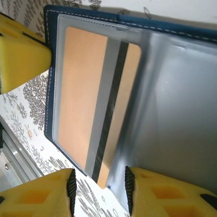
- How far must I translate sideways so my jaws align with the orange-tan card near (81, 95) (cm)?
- 1.1 centimetres to the left, roughly.
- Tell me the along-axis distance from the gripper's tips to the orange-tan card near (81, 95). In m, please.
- 0.030 metres.
